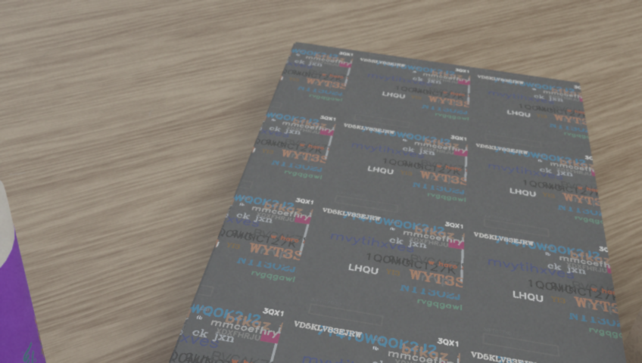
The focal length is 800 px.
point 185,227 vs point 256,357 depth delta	6.8 cm.
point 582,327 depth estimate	26.6 cm.
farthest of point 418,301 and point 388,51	Point 388,51.
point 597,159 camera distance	36.9 cm.
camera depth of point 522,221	30.5 cm.
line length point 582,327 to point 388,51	21.1 cm.
